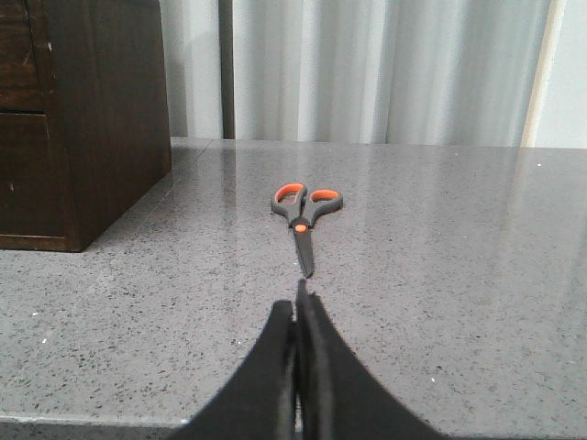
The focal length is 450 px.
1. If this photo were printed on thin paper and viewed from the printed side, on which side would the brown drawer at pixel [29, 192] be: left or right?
left
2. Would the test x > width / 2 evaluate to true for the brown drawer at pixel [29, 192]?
no
